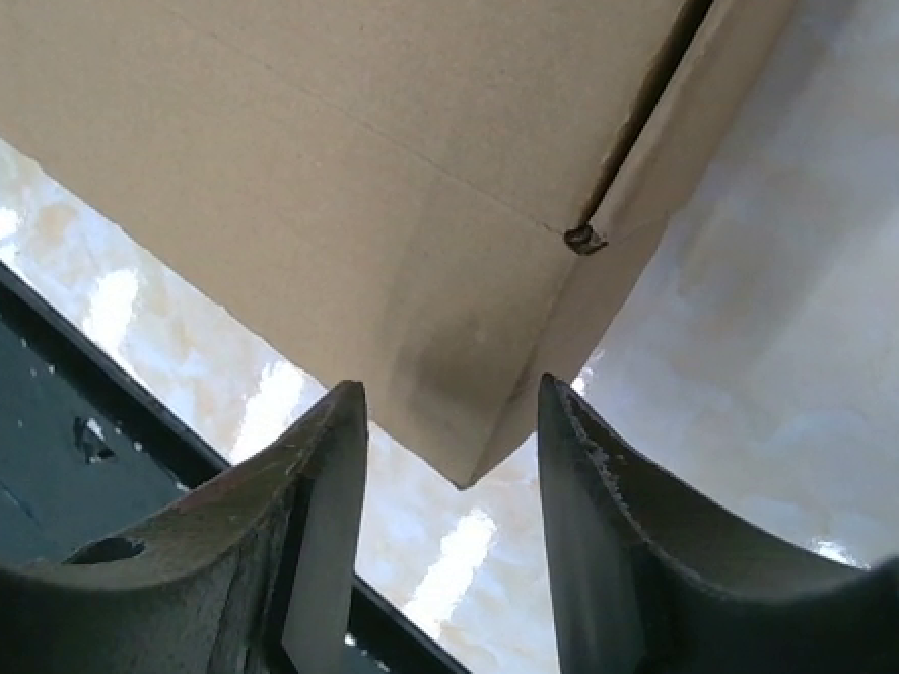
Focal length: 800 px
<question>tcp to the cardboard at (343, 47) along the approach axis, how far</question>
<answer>4.2 cm</answer>
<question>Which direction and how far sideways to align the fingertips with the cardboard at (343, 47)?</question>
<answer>left: 1.9 cm</answer>
